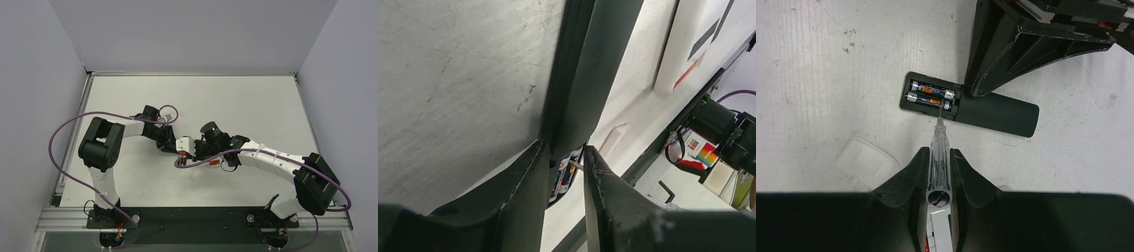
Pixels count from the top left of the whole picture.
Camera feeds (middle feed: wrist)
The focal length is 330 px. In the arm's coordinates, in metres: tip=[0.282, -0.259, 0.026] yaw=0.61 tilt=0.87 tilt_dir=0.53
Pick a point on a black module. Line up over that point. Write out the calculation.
Black module: pixel (751, 146)
Going straight down, the gripper lands at: (558, 144)
Gap right in the image ≈ 0.301 m
Gap up in the image ≈ -0.290 m
Image right, in the arm's axes = (cos(yaw), sin(yaw)) = (cos(0.61), sin(0.61)) = (0.820, 0.573)
Image up, in the arm's axes = (-sin(yaw), cos(yaw)) = (-0.573, 0.820)
Move = gap right × image right + gap up × image up = 0.301 × (0.820, 0.573) + (-0.290) × (-0.573, 0.820) = (0.413, -0.065) m
New position = tip + move = (0.282, -0.259) + (0.413, -0.065) = (0.695, -0.324) m
Length of the move = √(0.413² + (-0.065)²) = 0.418 m
Lined up before moving (within 0.02 m)? 0.418 ≥ 0.02, so no
